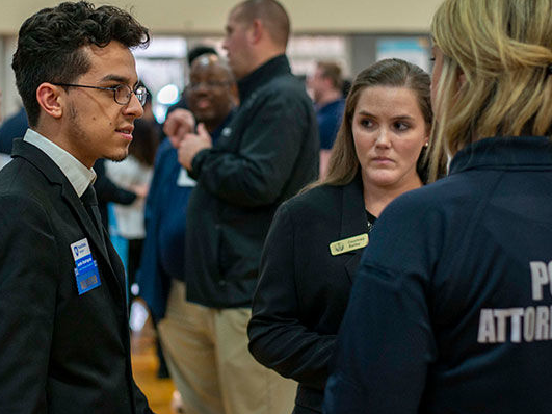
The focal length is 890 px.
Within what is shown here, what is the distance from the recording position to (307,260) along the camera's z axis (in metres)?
1.99

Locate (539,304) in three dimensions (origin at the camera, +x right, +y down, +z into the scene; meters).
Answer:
(0.36, 0.13, 1.21)

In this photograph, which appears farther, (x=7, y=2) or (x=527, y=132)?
(x=7, y=2)

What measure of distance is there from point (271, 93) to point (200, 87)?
77cm

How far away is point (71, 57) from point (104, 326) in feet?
1.75

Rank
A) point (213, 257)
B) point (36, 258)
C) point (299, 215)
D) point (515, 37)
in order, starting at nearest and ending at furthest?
point (515, 37) < point (36, 258) < point (299, 215) < point (213, 257)

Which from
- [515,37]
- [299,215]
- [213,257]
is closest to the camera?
[515,37]

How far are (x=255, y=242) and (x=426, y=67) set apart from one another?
781 centimetres

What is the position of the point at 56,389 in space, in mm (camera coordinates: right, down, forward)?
(-395, 328, 1597)

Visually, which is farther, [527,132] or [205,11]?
[205,11]

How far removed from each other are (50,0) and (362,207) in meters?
9.29

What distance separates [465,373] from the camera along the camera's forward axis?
1.22 metres

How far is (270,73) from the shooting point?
10.9 feet

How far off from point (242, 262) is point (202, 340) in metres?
0.49

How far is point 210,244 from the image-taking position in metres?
3.14

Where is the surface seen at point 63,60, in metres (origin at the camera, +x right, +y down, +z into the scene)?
(-0.42, -0.29, 1.75)

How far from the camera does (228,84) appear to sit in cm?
385

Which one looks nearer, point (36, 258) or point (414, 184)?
point (36, 258)

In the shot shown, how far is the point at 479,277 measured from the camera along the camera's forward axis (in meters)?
1.19

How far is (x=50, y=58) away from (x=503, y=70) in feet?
3.02

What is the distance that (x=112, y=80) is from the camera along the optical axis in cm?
178

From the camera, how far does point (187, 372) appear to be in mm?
3465

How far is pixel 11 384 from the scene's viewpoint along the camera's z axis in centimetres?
150
